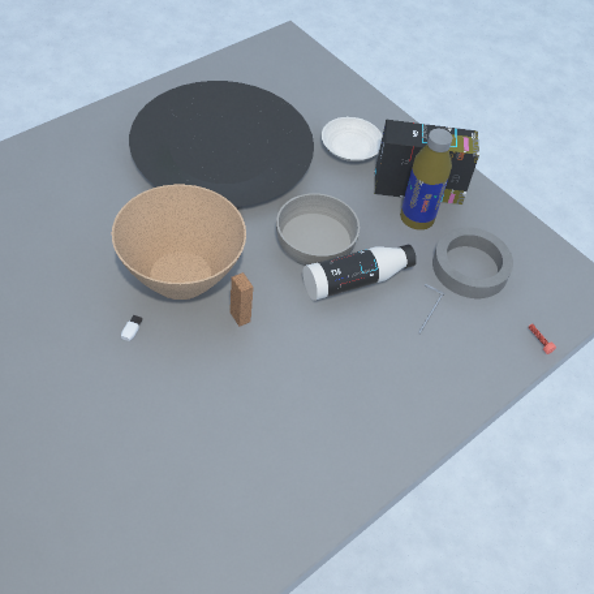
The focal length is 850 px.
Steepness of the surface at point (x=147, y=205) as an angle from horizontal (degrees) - 70 degrees
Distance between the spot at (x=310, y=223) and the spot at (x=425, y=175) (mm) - 171 millimetres
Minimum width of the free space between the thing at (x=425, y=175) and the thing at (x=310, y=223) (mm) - 75 millimetres
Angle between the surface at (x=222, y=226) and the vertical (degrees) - 25 degrees
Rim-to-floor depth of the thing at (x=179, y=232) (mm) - 81 millimetres
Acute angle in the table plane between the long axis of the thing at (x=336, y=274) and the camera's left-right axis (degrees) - 23 degrees
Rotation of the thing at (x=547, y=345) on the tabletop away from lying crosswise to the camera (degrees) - 61 degrees
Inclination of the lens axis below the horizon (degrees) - 53 degrees
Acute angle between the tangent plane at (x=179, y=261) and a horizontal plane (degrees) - 0 degrees
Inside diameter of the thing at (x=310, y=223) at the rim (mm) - 105 millimetres
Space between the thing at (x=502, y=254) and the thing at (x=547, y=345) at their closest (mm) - 64 millimetres
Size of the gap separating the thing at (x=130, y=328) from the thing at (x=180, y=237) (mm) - 35 millimetres
